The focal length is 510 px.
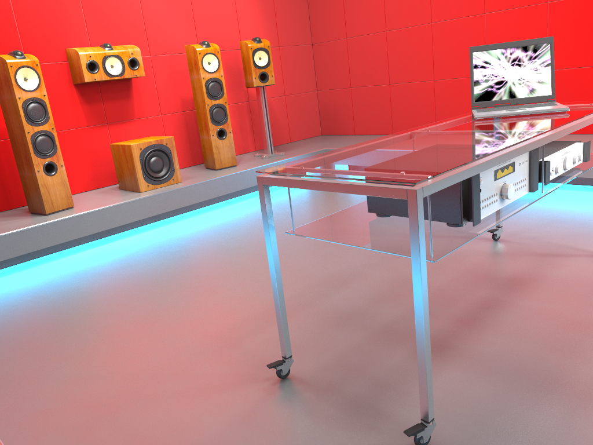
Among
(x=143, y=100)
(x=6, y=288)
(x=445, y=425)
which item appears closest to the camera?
(x=445, y=425)

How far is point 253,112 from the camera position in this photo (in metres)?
5.22

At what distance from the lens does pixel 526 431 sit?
1.32 meters

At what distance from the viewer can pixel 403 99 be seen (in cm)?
503

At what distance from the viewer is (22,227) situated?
3.16 metres

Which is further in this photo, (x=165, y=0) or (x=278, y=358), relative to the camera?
(x=165, y=0)

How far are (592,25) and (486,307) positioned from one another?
112 inches

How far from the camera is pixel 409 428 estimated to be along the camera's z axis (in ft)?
4.24

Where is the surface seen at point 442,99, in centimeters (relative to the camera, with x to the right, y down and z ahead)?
(135, -113, 473)

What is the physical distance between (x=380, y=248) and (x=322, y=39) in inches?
183

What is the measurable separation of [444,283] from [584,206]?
4.54 feet

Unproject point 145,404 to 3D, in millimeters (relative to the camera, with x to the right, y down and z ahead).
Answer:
(-483, 580, 1640)

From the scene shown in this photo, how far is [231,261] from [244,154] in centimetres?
243

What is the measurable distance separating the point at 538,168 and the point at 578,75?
277cm

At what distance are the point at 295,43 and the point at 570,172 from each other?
4108 mm

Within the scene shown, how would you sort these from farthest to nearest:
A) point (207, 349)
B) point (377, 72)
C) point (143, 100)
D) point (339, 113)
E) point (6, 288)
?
point (339, 113)
point (377, 72)
point (143, 100)
point (6, 288)
point (207, 349)

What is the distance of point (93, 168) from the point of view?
4.15 m

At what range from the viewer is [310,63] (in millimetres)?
5689

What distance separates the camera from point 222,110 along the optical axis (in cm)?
430

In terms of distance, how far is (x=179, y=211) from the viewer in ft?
13.4

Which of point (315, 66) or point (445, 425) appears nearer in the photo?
point (445, 425)

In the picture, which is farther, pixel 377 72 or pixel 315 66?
pixel 315 66

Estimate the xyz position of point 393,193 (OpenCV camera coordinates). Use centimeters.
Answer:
(22, -7, 117)
